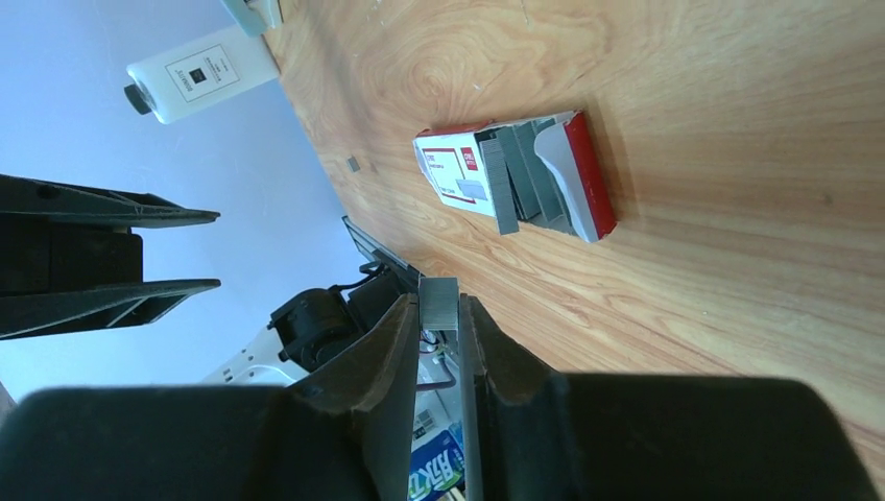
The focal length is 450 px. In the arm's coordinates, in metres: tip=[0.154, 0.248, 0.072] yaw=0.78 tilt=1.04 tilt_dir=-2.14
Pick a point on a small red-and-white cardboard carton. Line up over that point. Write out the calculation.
Small red-and-white cardboard carton: at (511, 169)
Where the gripper would land: (435, 293)
Error right in the picture: about -0.025 m, ignoring height (the point only appears right of the landing spot because of the viewpoint)
Error up in the picture: about 0.008 m
Picture right, in the arm's axes = (cos(yaw), sin(yaw)) = (cos(0.78), sin(0.78)) = (0.711, 0.703)
Picture up, in the arm's axes = (-sin(yaw), cos(yaw)) = (-0.703, 0.711)
Move = error right * picture right + error up * picture up = -0.025 * (0.711, 0.703) + 0.008 * (-0.703, 0.711) = (-0.023, -0.012) m
Target = tip + move = (0.154, 0.248) + (-0.023, -0.012) = (0.131, 0.236) m
Distance to move = sqrt((-0.023)^2 + (-0.012)^2) = 0.026 m
Lined up to begin with (within 0.02 m)? 0.026 >= 0.02, so no
